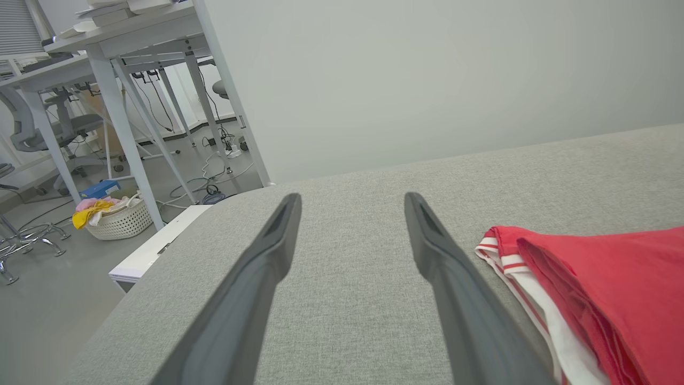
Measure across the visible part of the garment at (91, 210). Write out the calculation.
Actual span ≈ 16.4 cm
Endpoints: (74, 223), (105, 200)
Apparent span = √((105 − 74)² + (223 − 200)²) = 39 px
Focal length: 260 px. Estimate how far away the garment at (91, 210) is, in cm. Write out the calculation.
Distance = focal length × actual span / apparent span = 260 × 16.4 / 39 = 109.3 cm
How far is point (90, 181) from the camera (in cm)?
214.7
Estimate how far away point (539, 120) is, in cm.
64.1
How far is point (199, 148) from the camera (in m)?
2.44
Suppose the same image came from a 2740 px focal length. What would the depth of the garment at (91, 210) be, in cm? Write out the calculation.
Distance = focal length × actual span / apparent span = 2740 × 16.4 / 39 = 1152.2 cm
